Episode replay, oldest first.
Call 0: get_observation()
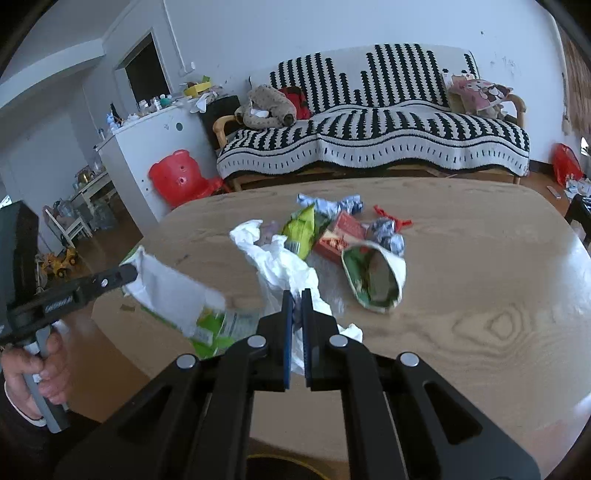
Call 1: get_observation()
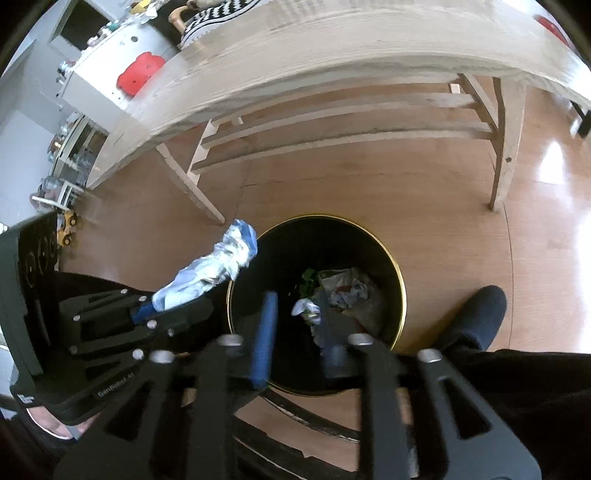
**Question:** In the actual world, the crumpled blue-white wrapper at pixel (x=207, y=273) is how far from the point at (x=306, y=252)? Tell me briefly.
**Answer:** About 27.7 cm apart.

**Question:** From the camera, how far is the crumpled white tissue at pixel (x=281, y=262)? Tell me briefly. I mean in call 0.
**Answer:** About 13.7 cm from the camera.

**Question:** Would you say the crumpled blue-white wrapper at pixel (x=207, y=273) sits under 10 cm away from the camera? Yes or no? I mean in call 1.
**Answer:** No.

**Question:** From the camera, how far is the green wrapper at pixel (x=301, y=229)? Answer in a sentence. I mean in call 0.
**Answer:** Its depth is about 29.9 cm.

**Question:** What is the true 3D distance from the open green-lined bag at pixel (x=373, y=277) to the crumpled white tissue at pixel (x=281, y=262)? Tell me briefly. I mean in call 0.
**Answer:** Roughly 15.8 cm in a straight line.

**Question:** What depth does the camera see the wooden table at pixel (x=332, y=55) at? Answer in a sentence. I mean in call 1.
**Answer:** The depth is 13.1 cm.

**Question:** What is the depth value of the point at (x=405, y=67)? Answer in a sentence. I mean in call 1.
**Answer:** It's 11.5 cm away.

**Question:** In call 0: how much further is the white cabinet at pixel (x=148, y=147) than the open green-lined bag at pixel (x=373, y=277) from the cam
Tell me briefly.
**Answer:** Close to 86.6 cm.

